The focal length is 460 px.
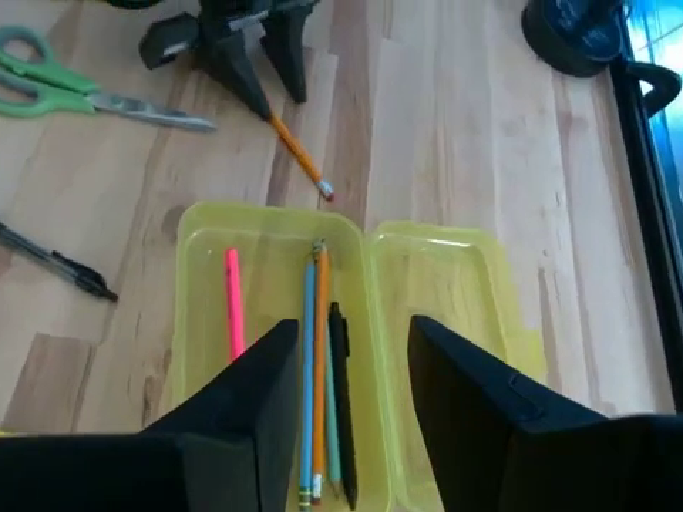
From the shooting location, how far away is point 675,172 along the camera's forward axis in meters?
2.047

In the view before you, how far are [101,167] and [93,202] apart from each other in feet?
0.101

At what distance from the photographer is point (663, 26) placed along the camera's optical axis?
8.201 ft

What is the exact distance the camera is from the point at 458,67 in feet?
1.700

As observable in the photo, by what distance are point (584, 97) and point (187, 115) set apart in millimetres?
470

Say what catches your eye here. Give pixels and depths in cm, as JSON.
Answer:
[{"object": "box", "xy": [271, 285], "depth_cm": 35.0}, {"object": "pink marker", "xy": [232, 307], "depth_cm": 32.2}]

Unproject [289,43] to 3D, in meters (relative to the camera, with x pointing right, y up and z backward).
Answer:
(-0.046, 0.188, -0.403)

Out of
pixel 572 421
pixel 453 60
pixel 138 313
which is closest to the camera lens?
pixel 572 421

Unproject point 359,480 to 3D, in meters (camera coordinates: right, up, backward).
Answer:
(0.012, -0.154, -0.318)

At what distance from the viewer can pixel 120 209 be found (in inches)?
13.04

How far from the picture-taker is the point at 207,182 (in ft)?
1.193

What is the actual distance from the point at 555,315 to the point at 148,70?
1.384ft

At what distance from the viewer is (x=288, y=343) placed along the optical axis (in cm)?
8.8

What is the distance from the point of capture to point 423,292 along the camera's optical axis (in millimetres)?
395

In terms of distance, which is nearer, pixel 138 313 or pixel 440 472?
pixel 440 472

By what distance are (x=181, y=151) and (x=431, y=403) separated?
0.334m

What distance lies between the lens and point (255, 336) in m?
0.331

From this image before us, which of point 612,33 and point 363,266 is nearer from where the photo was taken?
point 363,266
